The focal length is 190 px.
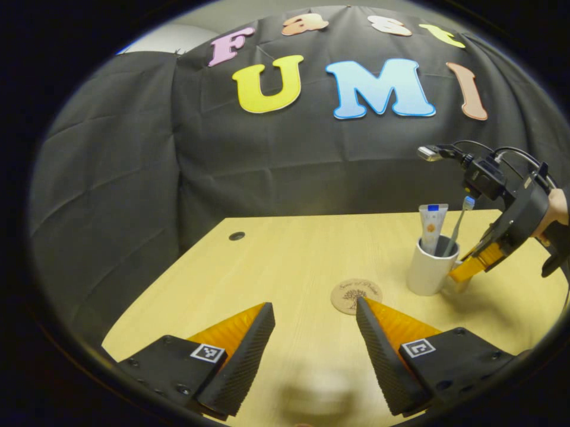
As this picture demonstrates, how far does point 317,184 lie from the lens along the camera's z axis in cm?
74.3

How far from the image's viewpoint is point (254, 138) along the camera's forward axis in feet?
2.51

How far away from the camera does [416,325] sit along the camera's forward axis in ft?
0.24

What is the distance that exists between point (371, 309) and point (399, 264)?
0.35 metres

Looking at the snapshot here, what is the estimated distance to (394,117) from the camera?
1.821 feet

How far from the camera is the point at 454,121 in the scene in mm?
417

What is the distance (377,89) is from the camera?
0.53 m

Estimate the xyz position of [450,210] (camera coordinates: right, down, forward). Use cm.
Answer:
(68.3, -2.3, 56.5)

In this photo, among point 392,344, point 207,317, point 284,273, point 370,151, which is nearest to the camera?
point 392,344

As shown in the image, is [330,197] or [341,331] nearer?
[341,331]

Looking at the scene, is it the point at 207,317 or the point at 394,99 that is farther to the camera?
the point at 394,99

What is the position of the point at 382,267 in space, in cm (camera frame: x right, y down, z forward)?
(22.6, 14.4, 38.8)

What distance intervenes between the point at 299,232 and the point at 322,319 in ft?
1.22

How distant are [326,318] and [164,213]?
40.28 inches

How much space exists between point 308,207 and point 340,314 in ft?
1.79

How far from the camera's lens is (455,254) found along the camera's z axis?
224 millimetres

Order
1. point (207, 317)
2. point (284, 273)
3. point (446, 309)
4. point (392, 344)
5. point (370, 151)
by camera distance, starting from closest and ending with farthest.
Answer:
point (392, 344) → point (446, 309) → point (207, 317) → point (284, 273) → point (370, 151)

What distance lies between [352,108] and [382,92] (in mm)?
154

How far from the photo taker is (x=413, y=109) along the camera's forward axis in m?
0.50

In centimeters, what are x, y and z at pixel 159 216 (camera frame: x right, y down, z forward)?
(-71.2, 1.0, 90.0)

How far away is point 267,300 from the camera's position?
363 millimetres

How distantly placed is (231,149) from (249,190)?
23.6cm

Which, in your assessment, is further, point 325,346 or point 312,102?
point 312,102
